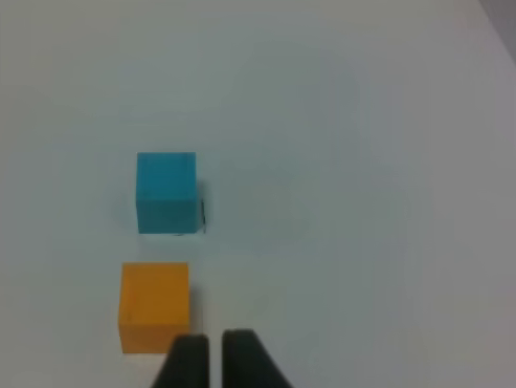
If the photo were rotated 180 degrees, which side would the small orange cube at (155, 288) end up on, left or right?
right

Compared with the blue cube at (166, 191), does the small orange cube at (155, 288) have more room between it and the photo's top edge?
yes

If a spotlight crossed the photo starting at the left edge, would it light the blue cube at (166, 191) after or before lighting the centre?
before

